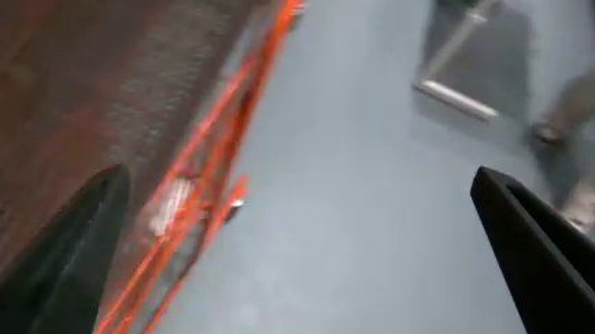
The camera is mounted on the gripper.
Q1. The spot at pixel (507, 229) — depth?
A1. 106 mm.

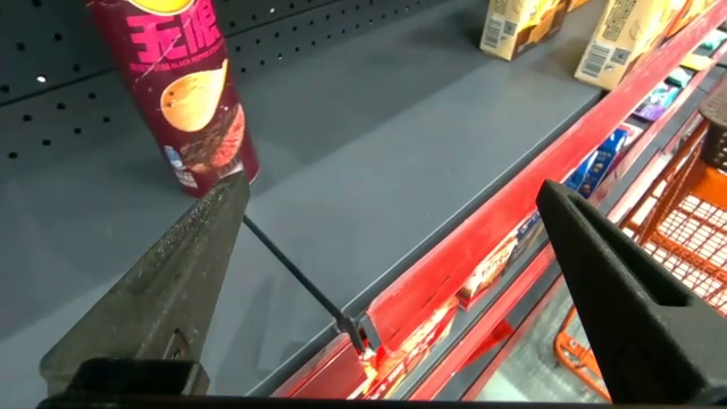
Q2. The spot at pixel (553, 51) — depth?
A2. 452 mm.

